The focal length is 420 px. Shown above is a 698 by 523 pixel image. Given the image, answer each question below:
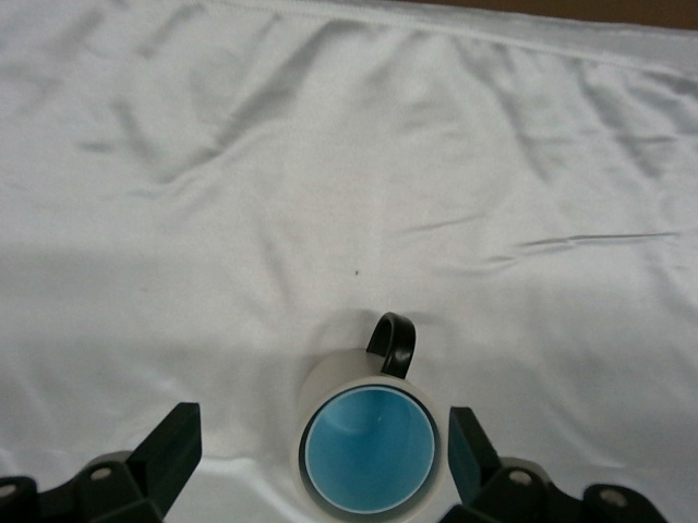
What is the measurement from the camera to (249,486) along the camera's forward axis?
1.068 feet

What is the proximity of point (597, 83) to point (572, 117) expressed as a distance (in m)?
0.035

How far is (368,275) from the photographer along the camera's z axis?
0.325 metres

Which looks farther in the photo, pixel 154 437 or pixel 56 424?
pixel 56 424

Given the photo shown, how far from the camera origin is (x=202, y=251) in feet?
1.023

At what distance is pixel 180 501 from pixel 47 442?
0.106m

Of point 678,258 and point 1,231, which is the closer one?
point 1,231

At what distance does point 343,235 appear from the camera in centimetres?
32.2

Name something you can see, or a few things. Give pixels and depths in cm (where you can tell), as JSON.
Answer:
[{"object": "white mug", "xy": [327, 380]}, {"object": "blue cup", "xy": [370, 452], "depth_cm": 29.5}]

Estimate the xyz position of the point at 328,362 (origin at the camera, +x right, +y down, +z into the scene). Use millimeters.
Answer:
(-18, 72, 315)

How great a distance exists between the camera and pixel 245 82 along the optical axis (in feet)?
1.010

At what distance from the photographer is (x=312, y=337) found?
0.324 m

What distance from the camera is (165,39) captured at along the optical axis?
0.986ft

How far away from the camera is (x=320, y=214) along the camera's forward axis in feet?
1.046

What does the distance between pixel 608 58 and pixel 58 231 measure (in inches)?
17.40

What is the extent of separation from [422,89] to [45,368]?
348 mm

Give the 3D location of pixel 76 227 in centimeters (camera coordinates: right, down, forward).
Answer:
(-19.9, -2.8, 30.2)

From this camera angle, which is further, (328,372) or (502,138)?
(502,138)
